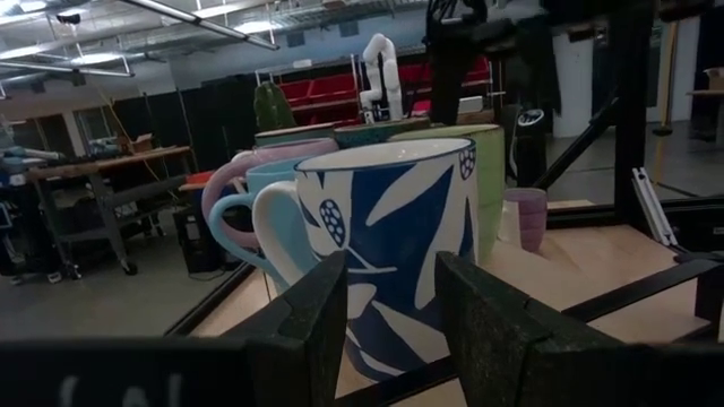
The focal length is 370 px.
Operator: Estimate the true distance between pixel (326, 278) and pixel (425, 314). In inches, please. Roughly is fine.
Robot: 3in
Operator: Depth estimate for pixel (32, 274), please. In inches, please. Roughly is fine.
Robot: 133in
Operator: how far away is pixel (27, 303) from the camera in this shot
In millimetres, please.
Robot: 2862mm
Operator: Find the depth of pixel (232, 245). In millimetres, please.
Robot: 253mm
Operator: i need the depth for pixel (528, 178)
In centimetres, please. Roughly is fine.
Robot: 182cm
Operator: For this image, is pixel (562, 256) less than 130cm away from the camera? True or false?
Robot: true
